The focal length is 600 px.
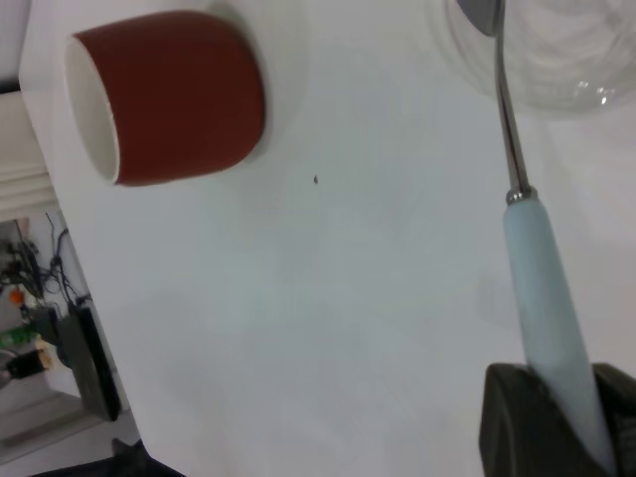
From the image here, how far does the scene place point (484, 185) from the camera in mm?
235

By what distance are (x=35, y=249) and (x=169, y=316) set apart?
128.7 centimetres

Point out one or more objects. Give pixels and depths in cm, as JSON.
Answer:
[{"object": "handle", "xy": [547, 288], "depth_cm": 11.7}]

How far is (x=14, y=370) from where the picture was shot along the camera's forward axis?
2.309m

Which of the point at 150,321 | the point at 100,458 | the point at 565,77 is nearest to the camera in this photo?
the point at 565,77

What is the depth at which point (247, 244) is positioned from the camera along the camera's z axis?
420 mm

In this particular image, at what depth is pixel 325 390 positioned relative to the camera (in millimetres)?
391

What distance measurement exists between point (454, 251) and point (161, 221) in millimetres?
353

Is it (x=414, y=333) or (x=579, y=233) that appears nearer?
(x=579, y=233)

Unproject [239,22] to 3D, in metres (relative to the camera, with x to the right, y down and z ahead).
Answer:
(-0.041, -0.124, 0.340)

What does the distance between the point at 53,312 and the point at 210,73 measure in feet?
5.392

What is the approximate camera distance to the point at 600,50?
183 mm

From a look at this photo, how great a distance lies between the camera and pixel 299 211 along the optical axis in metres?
0.350

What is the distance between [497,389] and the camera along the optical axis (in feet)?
0.381

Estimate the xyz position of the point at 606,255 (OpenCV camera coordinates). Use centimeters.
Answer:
(9.7, 0.4, 20.3)

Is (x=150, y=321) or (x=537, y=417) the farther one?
(x=150, y=321)

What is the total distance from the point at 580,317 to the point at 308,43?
0.580 ft

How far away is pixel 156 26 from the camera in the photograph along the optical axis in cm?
31.7
